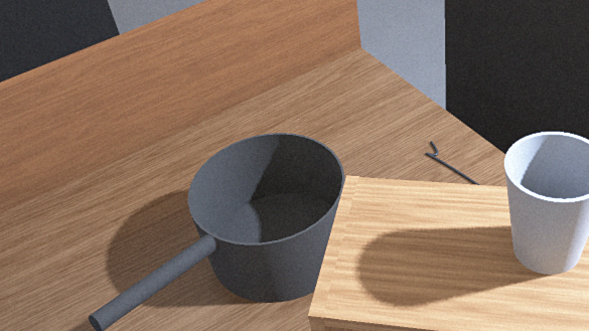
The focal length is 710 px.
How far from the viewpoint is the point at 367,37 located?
9.283 ft

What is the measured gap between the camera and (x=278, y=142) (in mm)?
977

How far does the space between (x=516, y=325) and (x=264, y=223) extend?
1.707ft

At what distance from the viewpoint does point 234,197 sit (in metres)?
1.014

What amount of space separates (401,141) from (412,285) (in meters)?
0.546

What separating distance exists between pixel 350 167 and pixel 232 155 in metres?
0.194

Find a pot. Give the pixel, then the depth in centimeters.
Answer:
[253,210], 102.4 centimeters

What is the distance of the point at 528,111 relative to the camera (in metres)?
1.280

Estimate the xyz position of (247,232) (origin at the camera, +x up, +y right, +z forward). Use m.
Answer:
(-0.094, -0.066, 0.994)

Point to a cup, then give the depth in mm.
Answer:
(557, 175), 555 mm

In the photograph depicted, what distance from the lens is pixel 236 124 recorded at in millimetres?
1184

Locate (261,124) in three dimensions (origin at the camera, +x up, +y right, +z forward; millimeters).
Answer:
(68, -55, 1174)

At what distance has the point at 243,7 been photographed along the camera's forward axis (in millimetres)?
1146

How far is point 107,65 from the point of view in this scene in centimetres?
108.3

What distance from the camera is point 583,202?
48.5 cm
